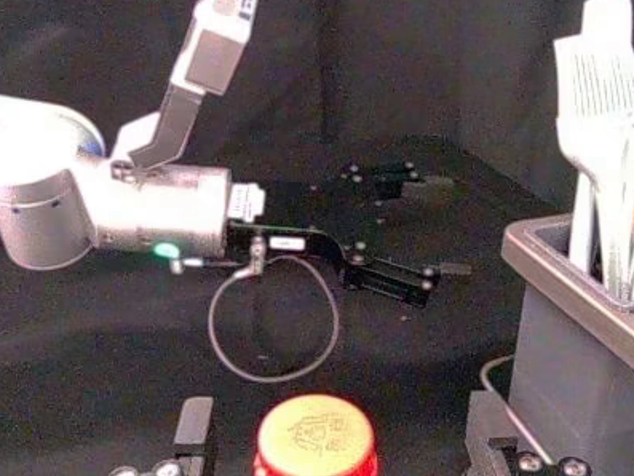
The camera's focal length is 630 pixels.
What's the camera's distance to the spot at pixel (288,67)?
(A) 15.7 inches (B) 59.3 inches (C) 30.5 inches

C

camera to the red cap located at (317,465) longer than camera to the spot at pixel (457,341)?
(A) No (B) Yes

A

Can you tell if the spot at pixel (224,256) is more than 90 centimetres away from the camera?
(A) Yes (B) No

B

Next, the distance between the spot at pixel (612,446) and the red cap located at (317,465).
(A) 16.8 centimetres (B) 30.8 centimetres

A

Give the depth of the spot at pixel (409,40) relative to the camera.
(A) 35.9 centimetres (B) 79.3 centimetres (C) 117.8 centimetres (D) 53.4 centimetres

B

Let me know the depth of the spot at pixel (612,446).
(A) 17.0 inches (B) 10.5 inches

B

